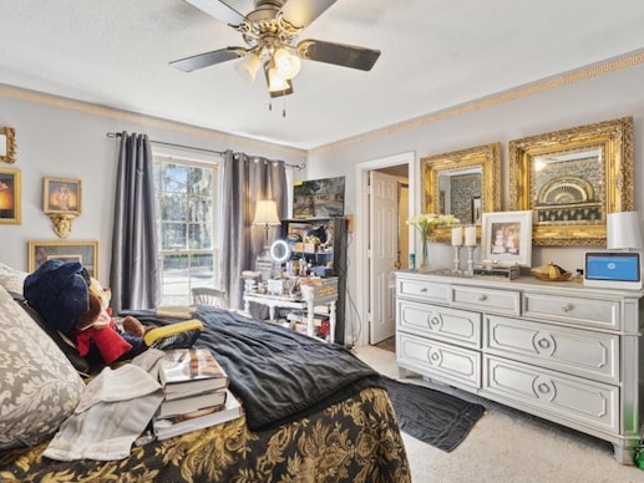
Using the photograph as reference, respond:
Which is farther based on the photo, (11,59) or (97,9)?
(11,59)

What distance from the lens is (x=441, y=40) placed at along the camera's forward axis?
2077 millimetres

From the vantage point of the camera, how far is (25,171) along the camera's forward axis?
8.99ft

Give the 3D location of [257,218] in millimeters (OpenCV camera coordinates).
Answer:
(-744, -268, 3915)

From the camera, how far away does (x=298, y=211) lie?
14.6ft

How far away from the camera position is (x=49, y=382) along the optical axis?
35.2 inches

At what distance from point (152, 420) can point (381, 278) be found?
3.55 meters

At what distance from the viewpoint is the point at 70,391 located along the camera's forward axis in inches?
37.1

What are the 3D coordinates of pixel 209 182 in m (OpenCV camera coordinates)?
(-1.29, -0.69, 3.92)

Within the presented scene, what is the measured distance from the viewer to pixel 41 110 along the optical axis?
9.16 ft

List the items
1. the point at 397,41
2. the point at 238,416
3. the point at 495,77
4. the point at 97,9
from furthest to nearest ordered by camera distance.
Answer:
1. the point at 495,77
2. the point at 397,41
3. the point at 97,9
4. the point at 238,416

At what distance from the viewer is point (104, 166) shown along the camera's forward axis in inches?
123

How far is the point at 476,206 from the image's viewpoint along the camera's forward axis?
9.89 ft

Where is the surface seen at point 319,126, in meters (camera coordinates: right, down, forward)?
(-0.03, -1.26, 3.72)

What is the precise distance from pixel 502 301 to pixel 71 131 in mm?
3731

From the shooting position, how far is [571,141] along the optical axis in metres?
2.46

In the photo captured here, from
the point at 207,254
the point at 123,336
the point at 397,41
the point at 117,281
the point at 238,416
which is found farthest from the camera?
the point at 207,254

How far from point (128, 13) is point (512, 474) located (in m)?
3.25

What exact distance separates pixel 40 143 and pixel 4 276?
1783 millimetres

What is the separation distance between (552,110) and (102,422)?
3.22m

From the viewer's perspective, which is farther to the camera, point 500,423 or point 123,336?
point 500,423

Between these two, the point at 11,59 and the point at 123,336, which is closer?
the point at 123,336

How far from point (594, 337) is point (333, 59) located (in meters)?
2.19
